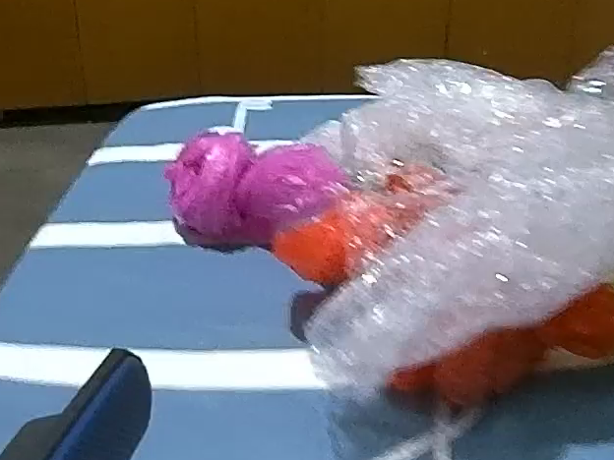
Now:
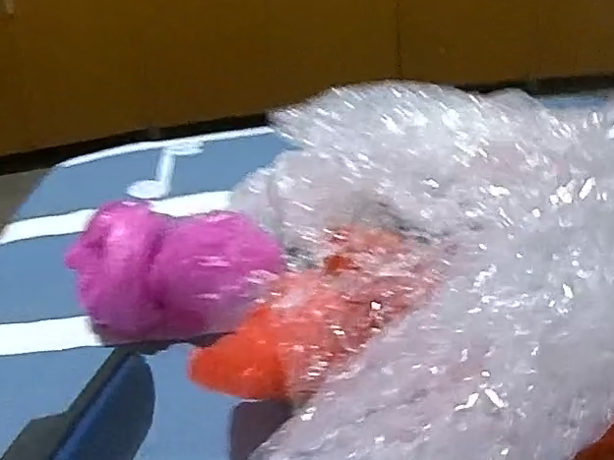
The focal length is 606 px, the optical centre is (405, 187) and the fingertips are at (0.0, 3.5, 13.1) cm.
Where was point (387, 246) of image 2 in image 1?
[432, 173]
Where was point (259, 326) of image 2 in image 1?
[330, 221]
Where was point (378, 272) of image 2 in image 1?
[424, 191]
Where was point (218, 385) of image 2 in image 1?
[295, 260]
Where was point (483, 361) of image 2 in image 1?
[486, 240]
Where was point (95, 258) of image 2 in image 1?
[192, 172]
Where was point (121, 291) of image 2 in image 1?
[212, 199]
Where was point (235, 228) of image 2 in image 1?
[313, 157]
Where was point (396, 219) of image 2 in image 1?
[441, 156]
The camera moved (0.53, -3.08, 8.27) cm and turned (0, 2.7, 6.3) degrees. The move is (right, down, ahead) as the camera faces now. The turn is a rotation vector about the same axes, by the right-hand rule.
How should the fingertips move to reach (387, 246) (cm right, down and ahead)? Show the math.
In image 1: (432, 173)
Lens distortion: small
With the camera's turn undone = (432, 173) rotated by (0, -2.7, -6.3) degrees = (402, 172)
Shift in y = 172 - 246 = -74 px
Pixels from centre = 172 - 187 = -15 px
Depth = (focal length × move down - pixels from centre × move ahead) / shift = (606 × (-3.08) - (-15) × 8.27) / (-74) = (-1866.48 - (-124.05)) / (-74) = -1742.43 / (-74) = 23.5 cm
Right of the camera = (x - centre x) × depth / focal length = (387 - 405) × 23.5 / 606 = -0.7 cm
Down from the camera = (y - centre y) × depth / focal length = (246 - 187) × 23.5 / 606 = 2.3 cm
Offset = (right, down, depth) - fingertips = (-0.7, 2.3, 23.5) - (0.0, 3.5, 13.1) = (-0.7, -1.2, 10.4) cm
Between the fingers? no
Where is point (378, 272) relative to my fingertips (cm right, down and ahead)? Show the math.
In image 1: (424, 191)
Lens distortion: small
With the camera's turn undone = (424, 191) rotated by (0, -2.7, -6.3) degrees = (396, 190)
Shift in y = 190 - 272 = -82 px
Pixels from centre = 190 - 187 = 3 px
Depth = (focal length × move down - pixels from centre × move ahead) / shift = (606 × (-3.08) - 3 × 8.27) / (-82) = (-1866.48 - 24.81) / (-82) = -1891.29 / (-82) = 23.1 cm
Right of the camera = (x - centre x) × depth / focal length = (378 - 405) × 23.1 / 606 = -1.0 cm
Down from the camera = (y - centre y) × depth / focal length = (272 - 187) × 23.1 / 606 = 3.2 cm
Offset = (right, down, depth) - fingertips = (-1.0, 3.2, 23.1) - (0.0, 3.5, 13.1) = (-1.0, -0.3, 10.0) cm
Between the fingers? no
